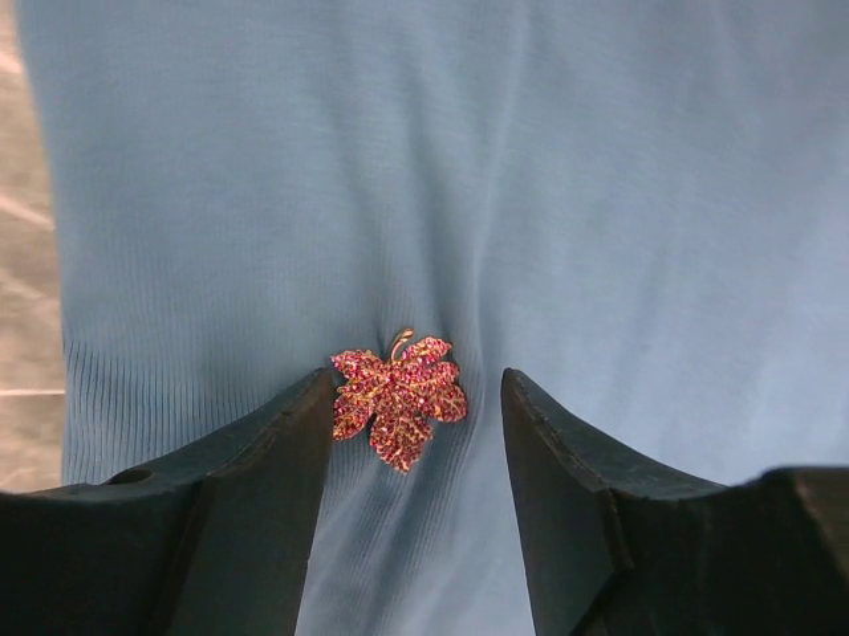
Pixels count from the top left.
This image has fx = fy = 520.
### How far does the arm still need to advance before the fingertips are even with the garment located at x=557, y=172, in millimetres?
~48 millimeters

### Where's the garment located at x=557, y=172 relative to the claw, left or right?
right

### How close are the fingertips to the brooch located at x=398, y=400, distance-wise, in millimetres?
~11 millimeters

